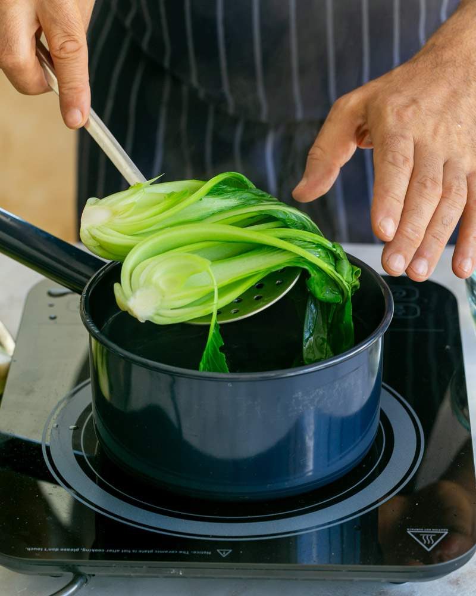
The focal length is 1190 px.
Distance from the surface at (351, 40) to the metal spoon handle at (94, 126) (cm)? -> Estimated: 34.2 cm.
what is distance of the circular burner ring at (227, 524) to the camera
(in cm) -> Approximately 64.2 cm.
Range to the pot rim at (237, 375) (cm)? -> That's 60.5 cm.
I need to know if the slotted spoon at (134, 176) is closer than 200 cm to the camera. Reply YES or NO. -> YES
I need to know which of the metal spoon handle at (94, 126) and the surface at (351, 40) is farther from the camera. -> The surface at (351, 40), it's more distant.
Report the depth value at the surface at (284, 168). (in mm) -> 1077 mm.
